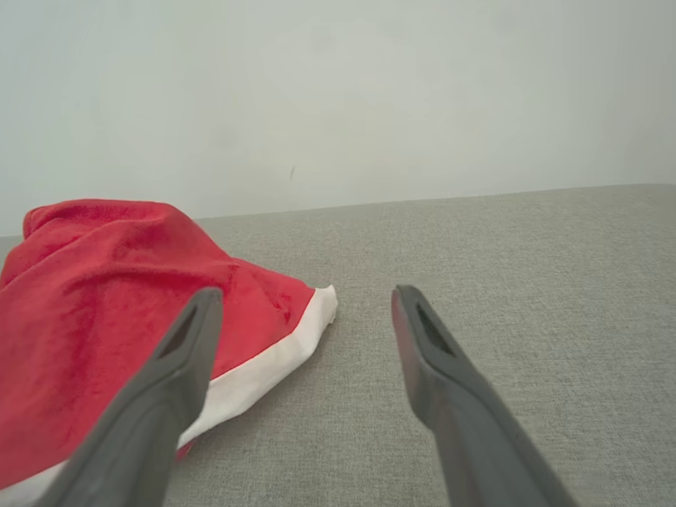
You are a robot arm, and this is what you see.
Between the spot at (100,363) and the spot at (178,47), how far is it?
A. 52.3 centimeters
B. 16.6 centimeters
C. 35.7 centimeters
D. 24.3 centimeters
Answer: A. 52.3 centimeters
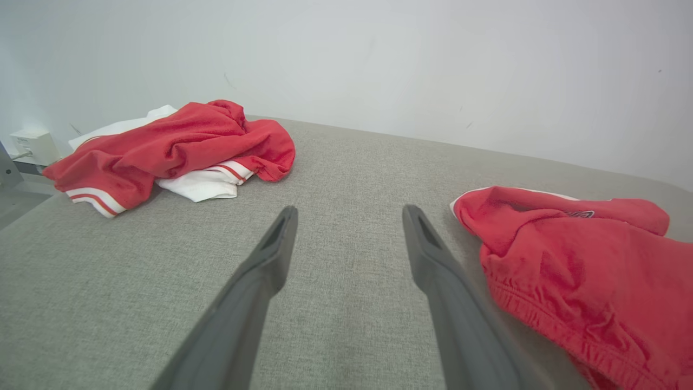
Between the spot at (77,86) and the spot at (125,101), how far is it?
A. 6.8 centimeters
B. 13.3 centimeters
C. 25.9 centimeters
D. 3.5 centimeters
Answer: B. 13.3 centimeters
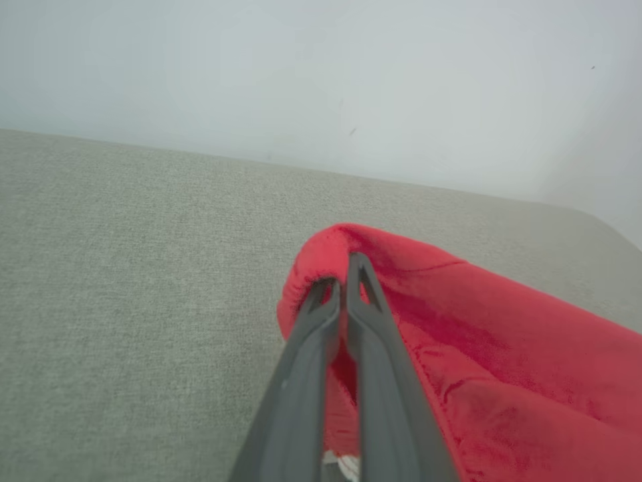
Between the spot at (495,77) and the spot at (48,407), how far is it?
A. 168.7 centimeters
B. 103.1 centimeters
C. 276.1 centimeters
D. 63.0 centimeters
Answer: D. 63.0 centimeters
